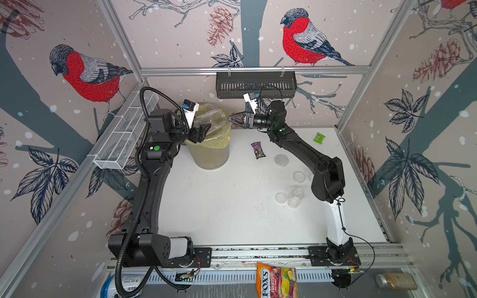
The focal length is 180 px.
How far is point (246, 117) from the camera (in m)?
0.694
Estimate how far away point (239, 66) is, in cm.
96.8
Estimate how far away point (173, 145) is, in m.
0.534
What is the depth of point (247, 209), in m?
0.883
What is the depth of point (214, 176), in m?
1.009
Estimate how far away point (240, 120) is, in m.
1.245
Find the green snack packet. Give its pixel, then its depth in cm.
(319, 138), 115.8 cm
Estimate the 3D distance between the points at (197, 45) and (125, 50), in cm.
33.1
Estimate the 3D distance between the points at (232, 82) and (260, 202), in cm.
64.1
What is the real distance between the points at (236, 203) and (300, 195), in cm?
31.1
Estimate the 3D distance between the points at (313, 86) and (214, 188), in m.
0.801
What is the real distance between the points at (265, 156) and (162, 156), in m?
0.675
